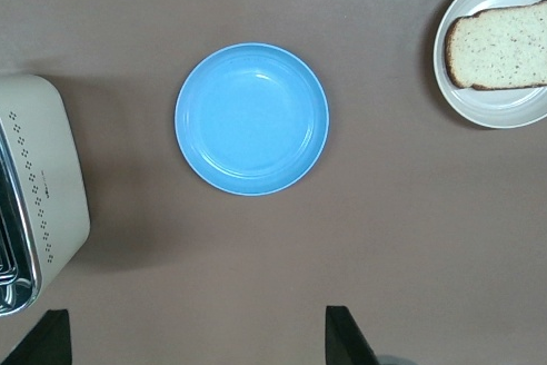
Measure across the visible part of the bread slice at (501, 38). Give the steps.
Actual span ≈ 10.0 cm
Opposite edges: (499, 8), (506, 87)
Span in pixels = √((506 - 499)² + (87 - 8)²) = 79 px
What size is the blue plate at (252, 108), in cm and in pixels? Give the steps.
Actual span ≈ 20.0 cm
Opposite edges: (175, 119), (328, 119)
Span in pixels = 328 - 175 = 153 px
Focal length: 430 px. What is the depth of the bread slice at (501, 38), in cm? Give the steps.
Depth = focal length × actual span / span in pixels = 430 × 10.0 / 79 = 54.4 cm
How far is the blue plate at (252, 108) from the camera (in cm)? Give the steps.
Depth = focal length × actual span / span in pixels = 430 × 20.0 / 153 = 56.2 cm
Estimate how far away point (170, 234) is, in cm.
61.7
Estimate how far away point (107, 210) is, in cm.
61.1
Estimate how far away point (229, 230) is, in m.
0.615
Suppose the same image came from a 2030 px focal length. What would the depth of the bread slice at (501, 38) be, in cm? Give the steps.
Depth = focal length × actual span / span in pixels = 2030 × 10.0 / 79 = 257.0 cm
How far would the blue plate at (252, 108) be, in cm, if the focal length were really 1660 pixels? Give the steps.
Depth = focal length × actual span / span in pixels = 1660 × 20.0 / 153 = 217.0 cm
